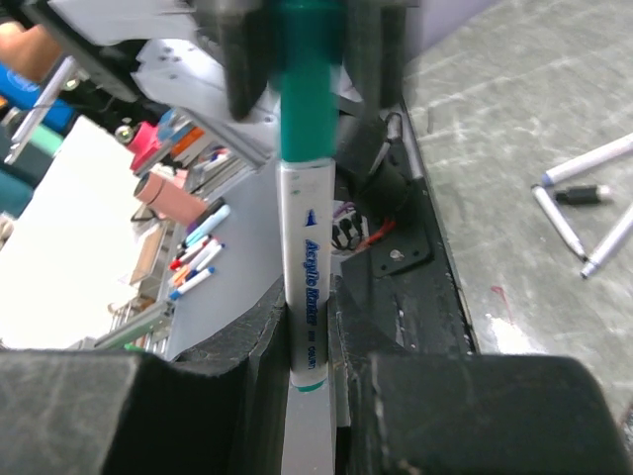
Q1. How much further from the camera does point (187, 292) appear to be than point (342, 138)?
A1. 33.8 centimetres

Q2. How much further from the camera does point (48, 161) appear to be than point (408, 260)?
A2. 188.4 centimetres

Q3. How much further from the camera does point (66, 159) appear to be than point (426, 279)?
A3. 195.2 centimetres

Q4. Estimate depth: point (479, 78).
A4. 48.6 centimetres

